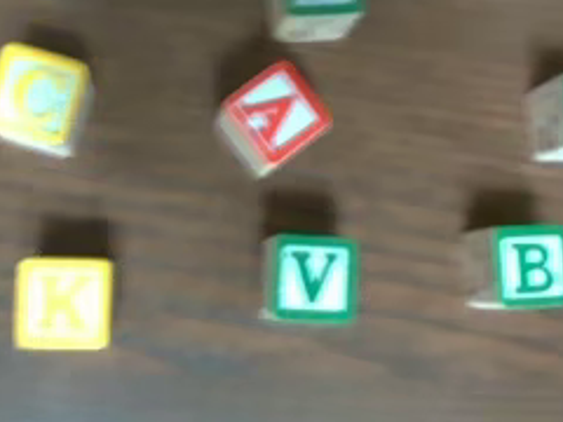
> Based on this photo, what's the distance between the spot at (547, 59) and the spot at (385, 223) in centimeters? Digits only.
10.2
> Which is closer to the camera if you compare the spot at (547, 15) and the spot at (317, 273)?
spot at (317, 273)
> Measure the spot at (186, 392) to the spot at (282, 55), straight line. I need it in centimeters. Digits only.
13.8
> distance from the spot at (547, 15) to the spot at (317, 273) in centimeters? Digits only.
15.8
